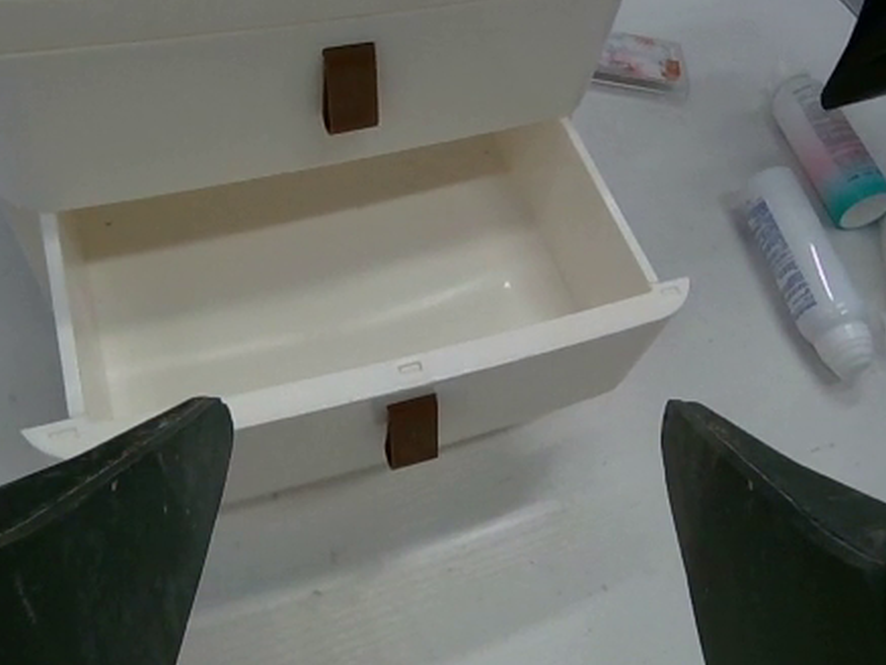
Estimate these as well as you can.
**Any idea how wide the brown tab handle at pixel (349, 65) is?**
21 mm

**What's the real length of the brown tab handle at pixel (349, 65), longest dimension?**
34 mm

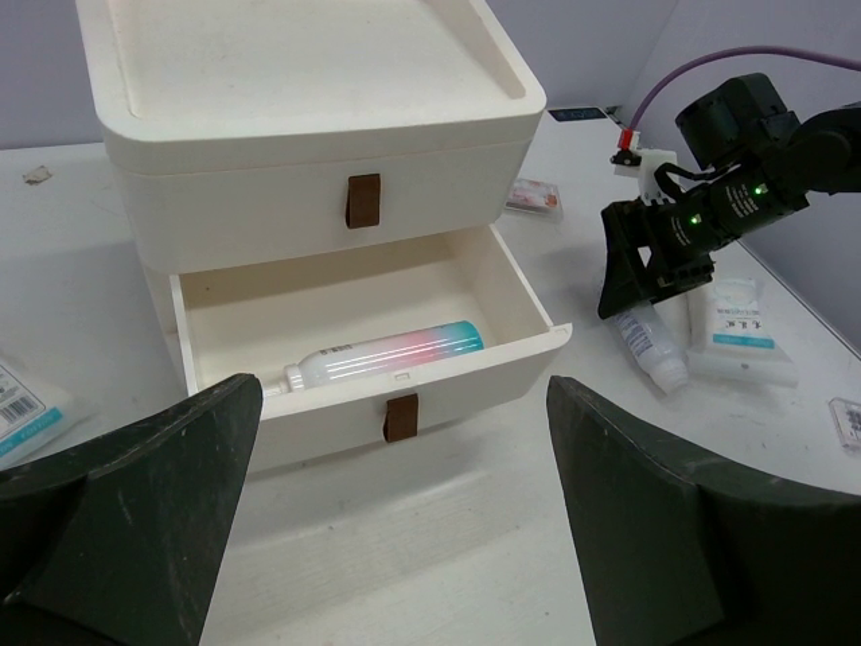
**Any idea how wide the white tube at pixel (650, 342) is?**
43 mm

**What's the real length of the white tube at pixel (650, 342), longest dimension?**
91 mm

